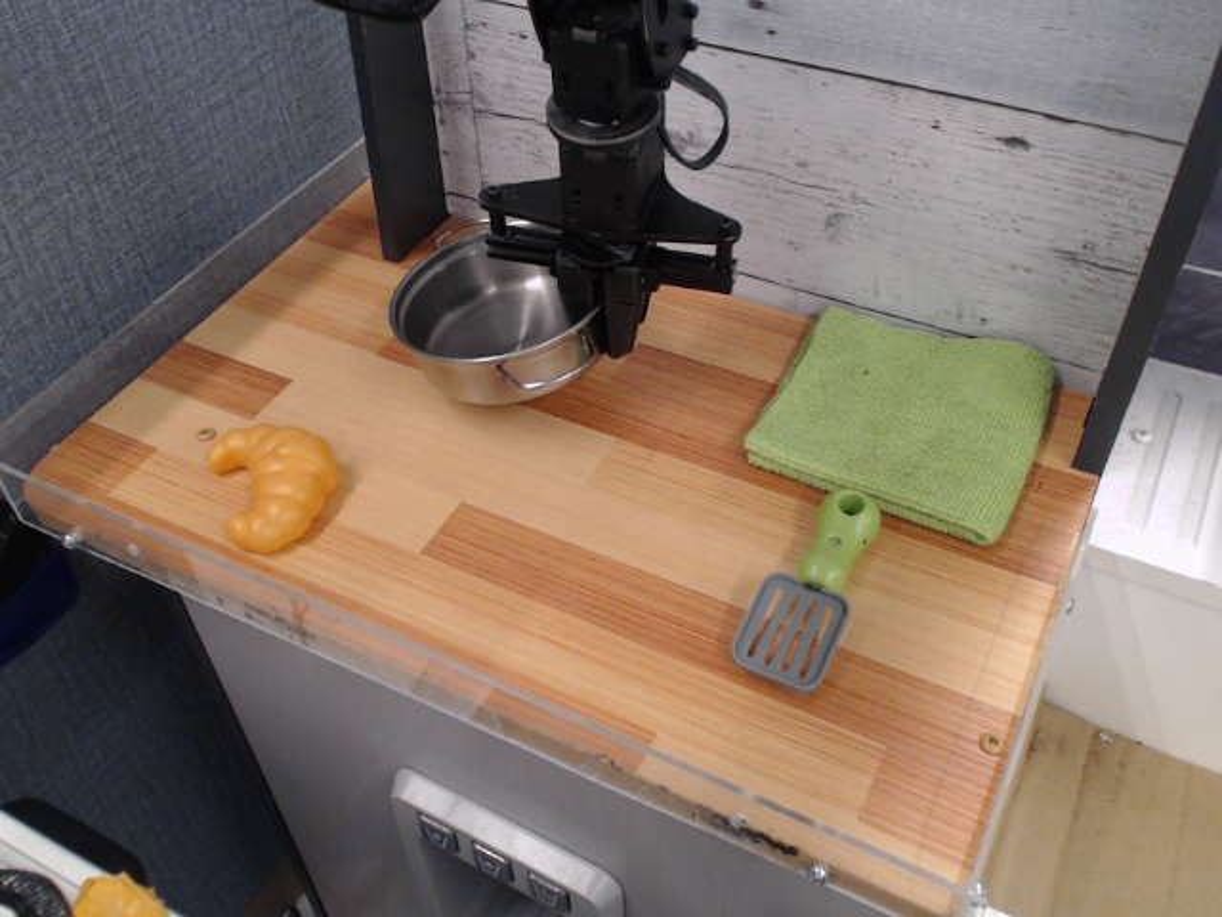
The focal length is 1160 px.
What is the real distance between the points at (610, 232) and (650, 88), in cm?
5.8
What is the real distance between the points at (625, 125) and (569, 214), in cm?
4.8
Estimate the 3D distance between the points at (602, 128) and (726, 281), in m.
0.081
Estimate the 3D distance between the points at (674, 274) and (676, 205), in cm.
2.6
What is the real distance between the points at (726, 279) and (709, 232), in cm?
2.2
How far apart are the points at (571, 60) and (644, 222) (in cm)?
7.2
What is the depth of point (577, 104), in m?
0.397
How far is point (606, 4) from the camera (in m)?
0.387
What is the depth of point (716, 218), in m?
0.437
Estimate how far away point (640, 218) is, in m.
0.436
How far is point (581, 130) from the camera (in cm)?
39.9
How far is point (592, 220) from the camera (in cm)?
43.4
